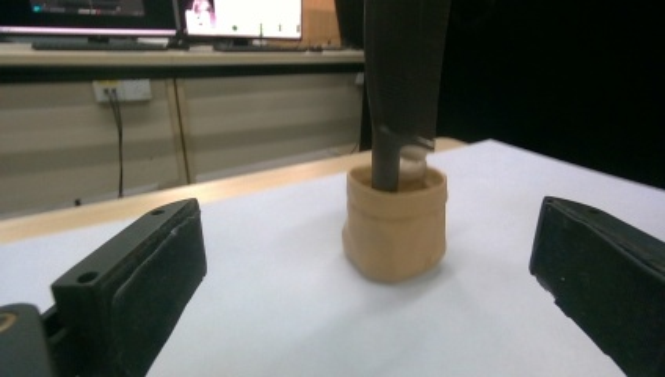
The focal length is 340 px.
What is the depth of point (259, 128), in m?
1.579
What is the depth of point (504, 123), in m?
1.025
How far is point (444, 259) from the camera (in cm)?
29.6
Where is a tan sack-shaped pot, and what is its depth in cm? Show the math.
Position in the image: (394, 233)
Opposite edges: (346, 223), (444, 226)
Size in the image = √((444 − 346)² + (226 − 223)²) = 98 px
Actual size ≈ 7.6 cm
Distance from the camera = focal length × actual size ÷ size in the image = 340 × 7.6 ÷ 98 = 26.4 cm
